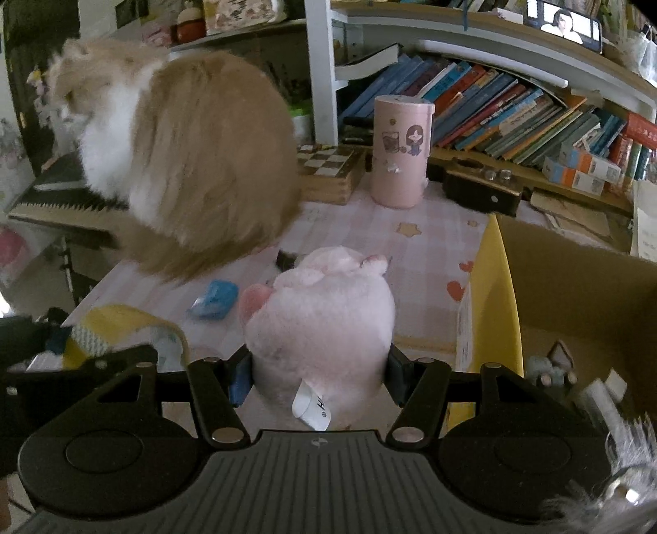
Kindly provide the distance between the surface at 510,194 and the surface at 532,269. 9.1 in.
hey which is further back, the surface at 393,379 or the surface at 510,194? The surface at 510,194.
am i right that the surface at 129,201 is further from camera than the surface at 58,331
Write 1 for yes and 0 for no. 1
